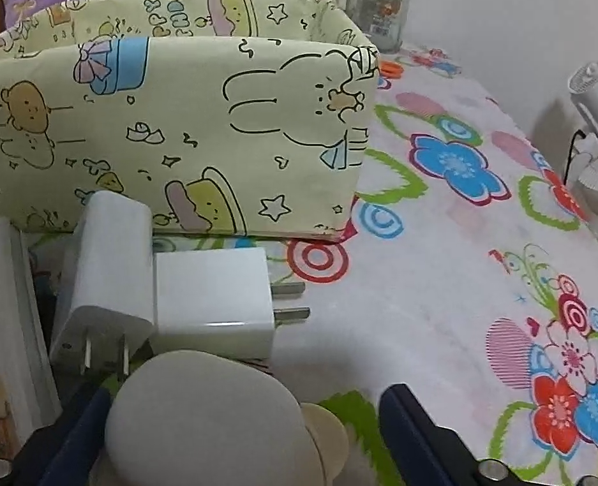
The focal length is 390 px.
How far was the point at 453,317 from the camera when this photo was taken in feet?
0.565

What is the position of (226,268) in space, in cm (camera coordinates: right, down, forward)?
(-2.7, 1.0, 14.4)

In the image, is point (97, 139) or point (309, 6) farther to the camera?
point (309, 6)

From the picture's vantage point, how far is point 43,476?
0.057 metres

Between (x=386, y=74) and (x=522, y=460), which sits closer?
(x=522, y=460)

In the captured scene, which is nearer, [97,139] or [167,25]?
[97,139]

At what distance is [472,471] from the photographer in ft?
0.225

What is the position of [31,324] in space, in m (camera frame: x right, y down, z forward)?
(-0.096, 0.028, 0.116)

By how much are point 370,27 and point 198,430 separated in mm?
478

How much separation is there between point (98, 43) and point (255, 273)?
103 millimetres

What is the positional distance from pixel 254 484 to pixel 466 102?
406 mm

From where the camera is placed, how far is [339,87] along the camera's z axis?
13.3 cm

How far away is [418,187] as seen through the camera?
0.241m

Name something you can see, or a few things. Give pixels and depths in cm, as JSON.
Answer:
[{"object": "cartoon-print fabric box", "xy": [171, 127], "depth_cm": 13.8}]

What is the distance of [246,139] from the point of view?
14.6cm

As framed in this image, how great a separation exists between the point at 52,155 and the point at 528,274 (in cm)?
25.0

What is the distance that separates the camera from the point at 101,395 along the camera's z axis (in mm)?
91

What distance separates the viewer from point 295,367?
14.6 cm
